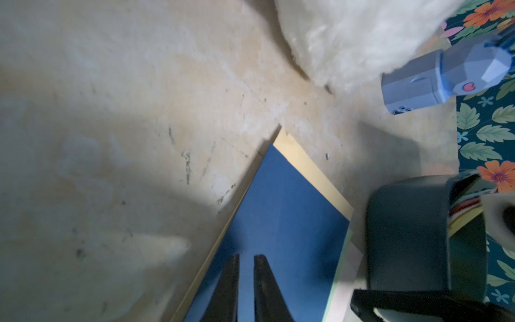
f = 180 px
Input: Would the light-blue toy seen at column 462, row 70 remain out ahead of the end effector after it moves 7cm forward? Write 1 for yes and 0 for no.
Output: 1
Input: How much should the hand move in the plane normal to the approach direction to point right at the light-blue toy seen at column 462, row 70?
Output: Go 0.23m right and 0.08m up.
